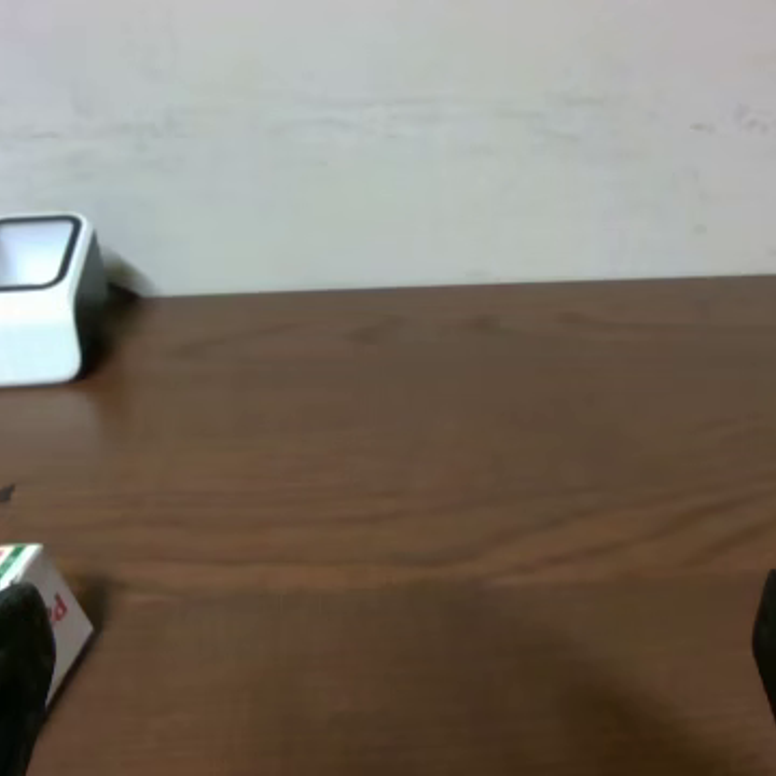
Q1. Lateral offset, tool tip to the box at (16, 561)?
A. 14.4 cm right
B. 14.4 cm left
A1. B

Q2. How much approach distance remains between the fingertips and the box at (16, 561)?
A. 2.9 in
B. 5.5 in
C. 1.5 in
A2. B

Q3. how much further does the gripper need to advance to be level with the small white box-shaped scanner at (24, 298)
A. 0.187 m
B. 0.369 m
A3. B

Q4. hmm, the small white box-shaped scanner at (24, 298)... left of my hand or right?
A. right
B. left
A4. B

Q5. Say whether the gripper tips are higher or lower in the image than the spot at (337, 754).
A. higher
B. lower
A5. A

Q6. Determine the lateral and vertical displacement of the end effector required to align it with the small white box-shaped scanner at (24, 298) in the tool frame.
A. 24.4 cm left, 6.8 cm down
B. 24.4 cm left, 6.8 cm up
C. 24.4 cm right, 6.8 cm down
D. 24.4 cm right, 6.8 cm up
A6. A

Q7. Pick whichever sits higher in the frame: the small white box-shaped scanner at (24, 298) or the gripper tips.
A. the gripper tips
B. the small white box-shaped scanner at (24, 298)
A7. B

